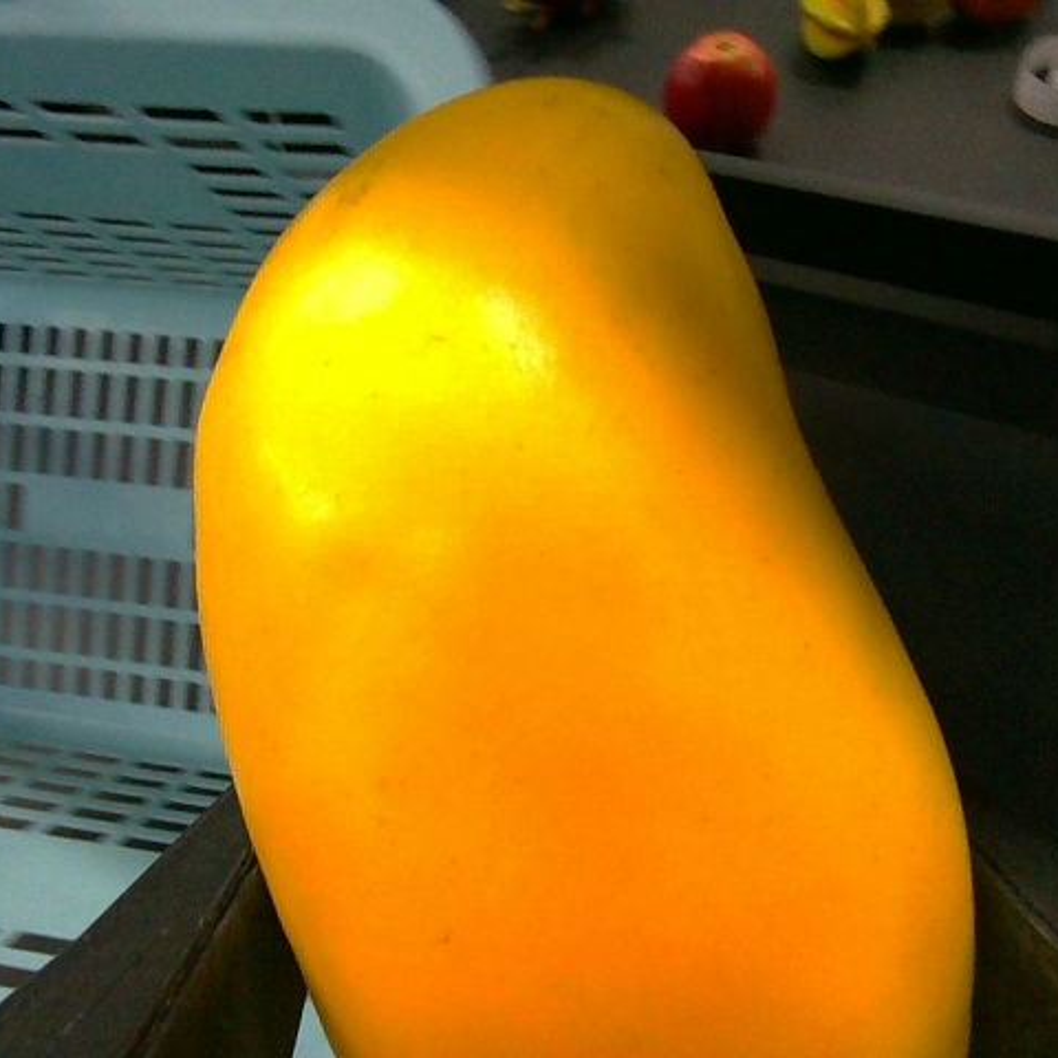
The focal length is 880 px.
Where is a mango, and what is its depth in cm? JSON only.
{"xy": [571, 618], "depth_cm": 6.2}
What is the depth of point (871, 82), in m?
0.78
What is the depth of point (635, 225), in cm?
6.8
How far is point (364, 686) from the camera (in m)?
0.06
